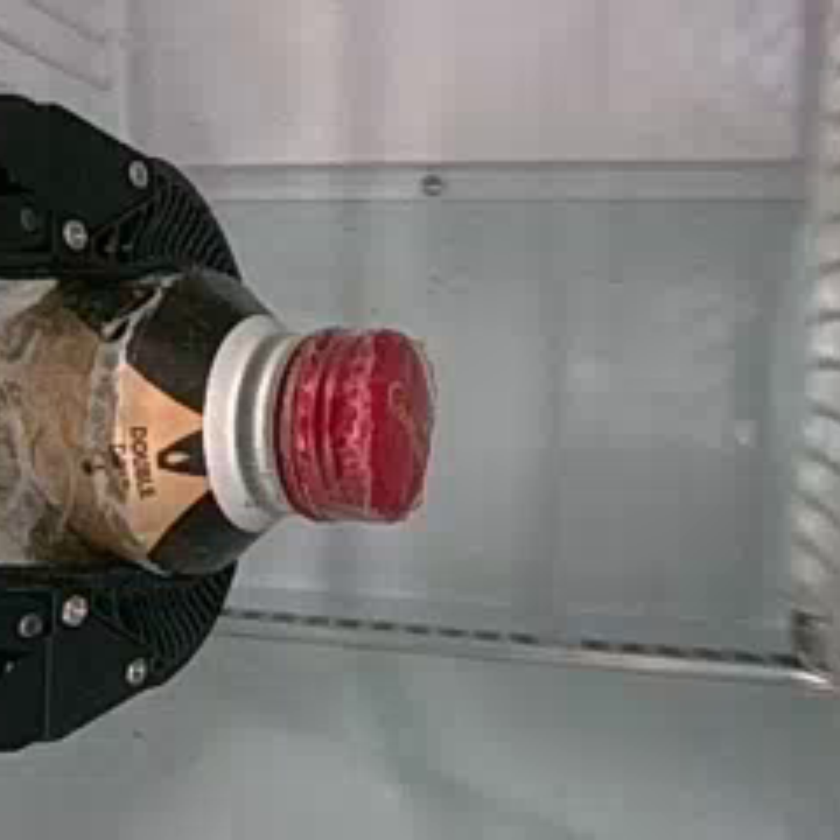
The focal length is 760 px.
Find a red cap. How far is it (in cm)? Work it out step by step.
Position in the image: (358, 379)
Endpoints: (355, 334), (355, 519)
Size in pixels = 519 - 334 = 185 px
Actual size ≈ 3.7 cm
Distance = focal length * actual size / size in pixels = 760 * 3.7 / 185 = 15.2 cm
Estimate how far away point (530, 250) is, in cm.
31.3
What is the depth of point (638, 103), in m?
0.292
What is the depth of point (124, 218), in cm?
14.7
